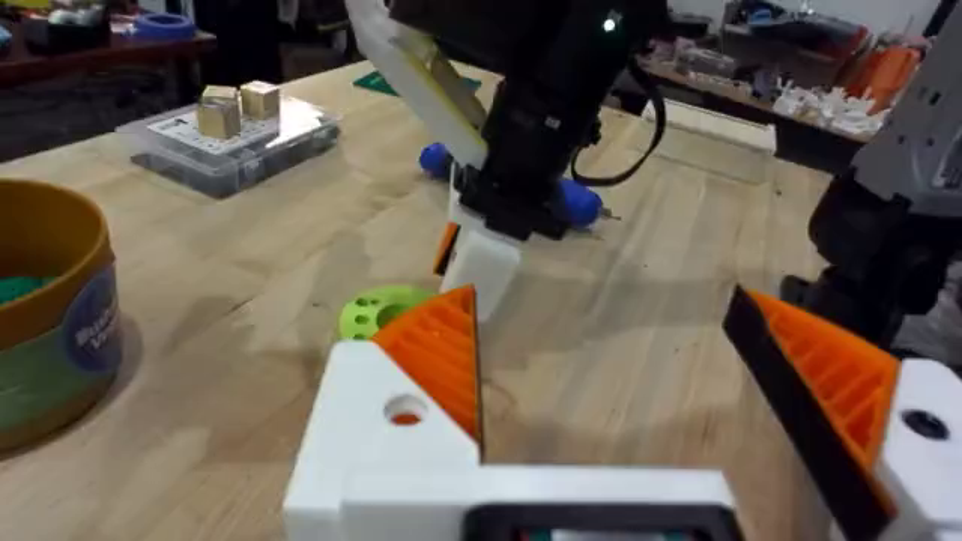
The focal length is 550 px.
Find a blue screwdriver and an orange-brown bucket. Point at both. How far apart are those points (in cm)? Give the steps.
Blue screwdriver: pixel (579, 203), depth ≈ 56.9 cm
Orange-brown bucket: pixel (44, 331), depth ≈ 26.4 cm
Difference across the image ≈ 33.1 cm
Depth difference = 56.9 − 26.4 = 30.5 cm
Total distance = √(difference across the image² + depth difference²) = √(33.1² + 30.5²) = 45.0 cm
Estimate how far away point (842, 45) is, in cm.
186.0
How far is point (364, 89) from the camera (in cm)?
84.0
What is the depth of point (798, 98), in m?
1.87
